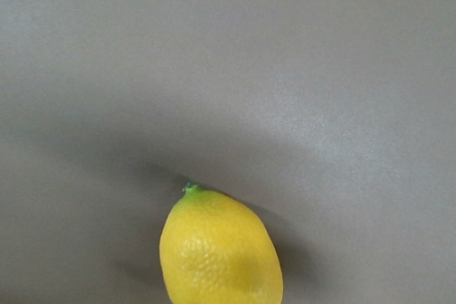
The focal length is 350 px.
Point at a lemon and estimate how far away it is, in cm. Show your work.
Pixel: (220, 264)
Endpoints: (160, 238), (280, 299)
Span in the image = sqrt((280 - 160)^2 + (299 - 238)^2) = 135 px
Actual span: about 7.4 cm
Distance from the camera = focal length * actual span / span in the image = 350 * 7.4 / 135 = 19.2 cm
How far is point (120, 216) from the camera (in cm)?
22.3
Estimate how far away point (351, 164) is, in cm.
22.3
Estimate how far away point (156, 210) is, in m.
0.224
